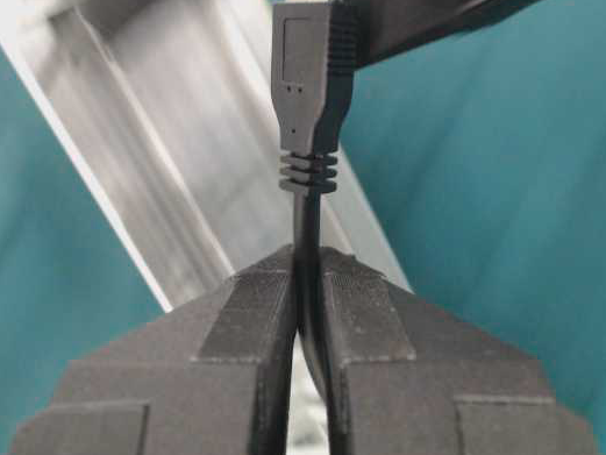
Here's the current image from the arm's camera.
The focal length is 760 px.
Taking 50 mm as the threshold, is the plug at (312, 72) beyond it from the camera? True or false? true
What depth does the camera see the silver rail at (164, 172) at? approximately 189 mm
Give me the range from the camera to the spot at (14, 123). approximately 198 mm
